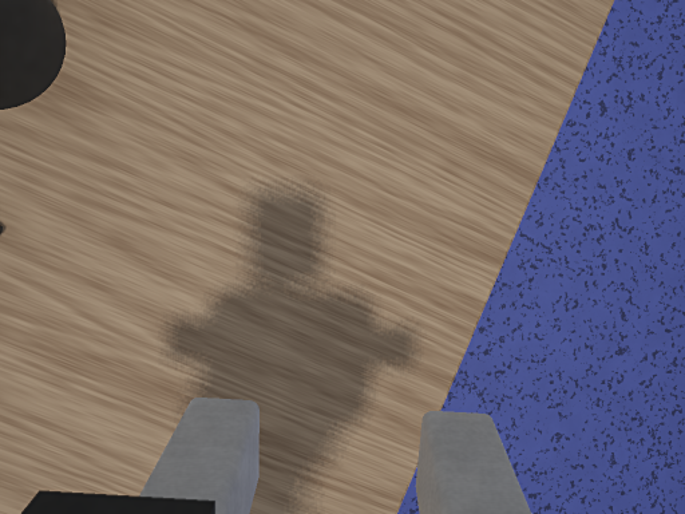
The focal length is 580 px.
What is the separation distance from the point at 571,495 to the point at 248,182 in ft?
3.607

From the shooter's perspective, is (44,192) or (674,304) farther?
(674,304)

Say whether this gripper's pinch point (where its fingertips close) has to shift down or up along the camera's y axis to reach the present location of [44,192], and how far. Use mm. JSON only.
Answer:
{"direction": "up", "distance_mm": 72}

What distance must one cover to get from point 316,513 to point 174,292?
167 millimetres

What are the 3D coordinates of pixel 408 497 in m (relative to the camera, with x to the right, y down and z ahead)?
(0.128, 0.464, 1.119)

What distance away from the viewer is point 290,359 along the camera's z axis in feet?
1.204

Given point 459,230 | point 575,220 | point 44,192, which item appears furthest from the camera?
point 575,220

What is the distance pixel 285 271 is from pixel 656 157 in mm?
1096

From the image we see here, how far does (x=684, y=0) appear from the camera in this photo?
120.3 centimetres

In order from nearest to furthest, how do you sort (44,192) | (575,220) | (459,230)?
(44,192), (459,230), (575,220)

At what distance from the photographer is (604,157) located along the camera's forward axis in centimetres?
117.7

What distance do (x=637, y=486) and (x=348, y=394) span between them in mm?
1089

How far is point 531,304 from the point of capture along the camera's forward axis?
1.156 metres

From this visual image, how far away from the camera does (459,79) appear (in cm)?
38.3

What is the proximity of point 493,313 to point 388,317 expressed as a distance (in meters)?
0.815

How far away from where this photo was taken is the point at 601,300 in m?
1.179

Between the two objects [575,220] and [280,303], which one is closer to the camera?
[280,303]

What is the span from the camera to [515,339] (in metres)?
1.151

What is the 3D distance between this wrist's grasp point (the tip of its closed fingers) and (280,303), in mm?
264

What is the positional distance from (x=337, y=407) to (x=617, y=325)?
0.991 metres

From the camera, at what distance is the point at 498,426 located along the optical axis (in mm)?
1146

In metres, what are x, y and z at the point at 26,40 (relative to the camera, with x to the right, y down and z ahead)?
(-0.161, -0.110, 0.294)

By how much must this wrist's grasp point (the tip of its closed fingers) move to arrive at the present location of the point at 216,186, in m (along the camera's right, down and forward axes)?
(-0.078, -0.077, 0.255)

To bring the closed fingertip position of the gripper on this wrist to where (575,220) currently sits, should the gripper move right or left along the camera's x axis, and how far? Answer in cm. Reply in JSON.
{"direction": "right", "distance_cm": 47.2}

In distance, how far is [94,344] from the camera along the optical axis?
349 mm

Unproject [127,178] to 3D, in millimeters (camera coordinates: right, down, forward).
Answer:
(-130, -47, 351)

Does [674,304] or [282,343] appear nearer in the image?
[282,343]
